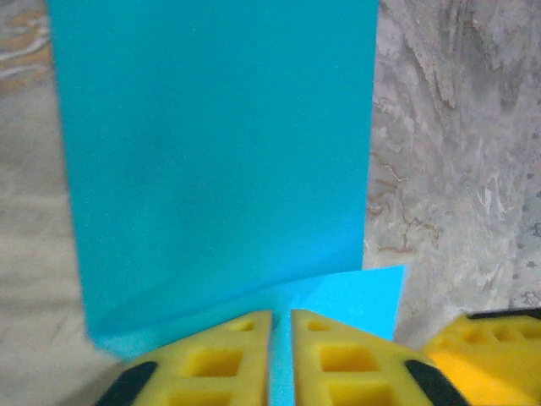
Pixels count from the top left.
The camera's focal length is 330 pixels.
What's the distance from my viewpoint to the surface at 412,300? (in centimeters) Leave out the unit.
19.3
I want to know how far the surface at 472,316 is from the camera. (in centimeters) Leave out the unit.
15.7
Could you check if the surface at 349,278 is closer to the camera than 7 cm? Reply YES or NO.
NO
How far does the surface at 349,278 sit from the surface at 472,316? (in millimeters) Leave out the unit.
76
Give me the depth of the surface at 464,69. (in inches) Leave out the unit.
8.2
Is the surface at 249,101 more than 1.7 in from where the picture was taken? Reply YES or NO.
YES
